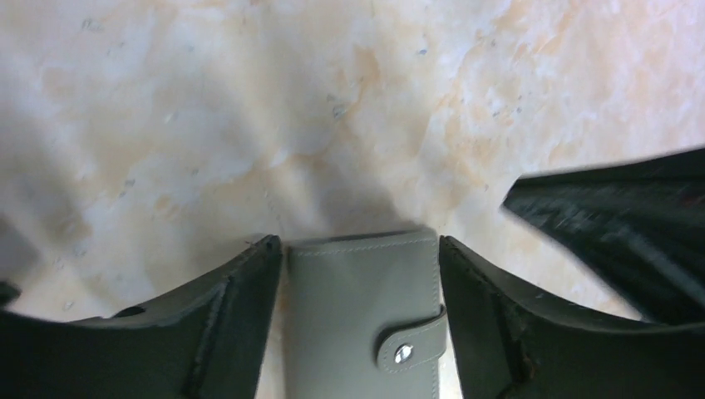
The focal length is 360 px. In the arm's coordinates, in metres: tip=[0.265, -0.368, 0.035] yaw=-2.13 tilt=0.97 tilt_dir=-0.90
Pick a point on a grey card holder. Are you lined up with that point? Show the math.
Grey card holder: pixel (366, 319)
Going straight down, the gripper lands at: (356, 245)
Gap right in the image: about 0.006 m
Gap up in the image: about -0.032 m
Image right, in the arm's axes = (cos(yaw), sin(yaw)) = (cos(-2.13), sin(-2.13)) = (-0.531, -0.848)
Image up, in the arm's axes = (-sin(yaw), cos(yaw)) = (0.848, -0.531)
Move = gap right * image right + gap up * image up = 0.006 * (-0.531, -0.848) + (-0.032) * (0.848, -0.531) = (-0.030, 0.012) m
New position = tip + move = (0.265, -0.368) + (-0.030, 0.012) = (0.235, -0.356) m
Distance to move = sqrt((-0.030)^2 + 0.012^2) = 0.032 m
Lined up (within 0.02 m)? 0.032 >= 0.02, so no
